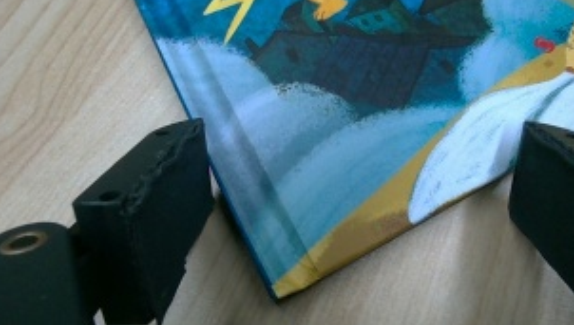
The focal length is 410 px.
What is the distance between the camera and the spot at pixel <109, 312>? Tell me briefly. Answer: The spot at pixel <109, 312> sits about 7.2 cm away.
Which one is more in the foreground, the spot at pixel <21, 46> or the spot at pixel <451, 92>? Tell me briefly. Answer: It's the spot at pixel <451, 92>.
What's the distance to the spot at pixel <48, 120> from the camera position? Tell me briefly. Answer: Roughly 12.1 cm.
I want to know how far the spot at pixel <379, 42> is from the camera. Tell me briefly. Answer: Somewhere near 11.2 cm.
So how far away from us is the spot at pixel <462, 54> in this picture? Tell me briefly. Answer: I'd estimate 10.8 cm.
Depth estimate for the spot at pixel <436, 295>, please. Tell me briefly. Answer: 9.3 cm.
